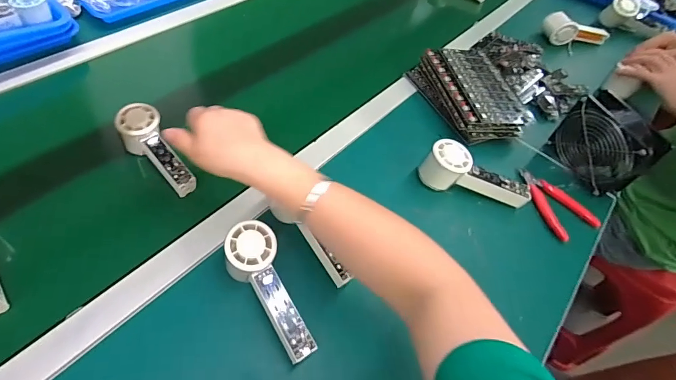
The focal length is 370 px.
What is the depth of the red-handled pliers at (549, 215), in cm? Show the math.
Edges: (524, 170), (593, 228)
Physical size across the line of sight ≈ 13.7 cm
Size in the image = √((593 - 524)² + (228 - 170)²) = 90 px
Distance from the camera = focal length · physical size / size in the image = 370 · 13.7 / 90 = 56.3 cm
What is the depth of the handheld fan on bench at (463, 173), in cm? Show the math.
Edges: (434, 142), (528, 203)
Physical size across the line of sight ≈ 16.6 cm
Size in the image = √((528 - 434)² + (203 - 142)²) = 112 px
Distance from the camera = focal length · physical size / size in the image = 370 · 16.6 / 112 = 54.8 cm
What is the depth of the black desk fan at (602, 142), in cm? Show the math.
Edges: (572, 107), (638, 176)
Physical size across the line of sight ≈ 14.6 cm
Size in the image = √((638 - 572)² + (176 - 107)²) = 95 px
Distance from the camera = focal length · physical size / size in the image = 370 · 14.6 / 95 = 56.9 cm
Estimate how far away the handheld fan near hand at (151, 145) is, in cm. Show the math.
Edges: (128, 104), (180, 198)
Physical size across the line of sight ≈ 15.4 cm
Size in the image = √((180 - 128)² + (198 - 104)²) = 107 px
Distance from the camera = focal length · physical size / size in the image = 370 · 15.4 / 107 = 53.3 cm
